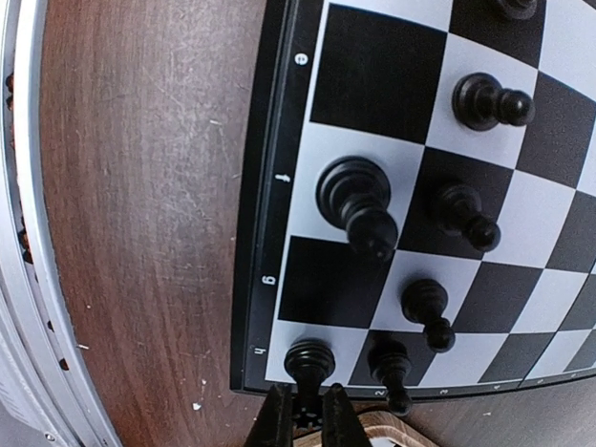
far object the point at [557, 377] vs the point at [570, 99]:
The point at [557, 377]
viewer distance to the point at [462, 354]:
0.112 meters
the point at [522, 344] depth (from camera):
0.112 meters
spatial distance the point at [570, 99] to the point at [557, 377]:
0.149 meters
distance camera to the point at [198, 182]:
0.102 meters
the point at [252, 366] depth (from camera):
0.113 meters
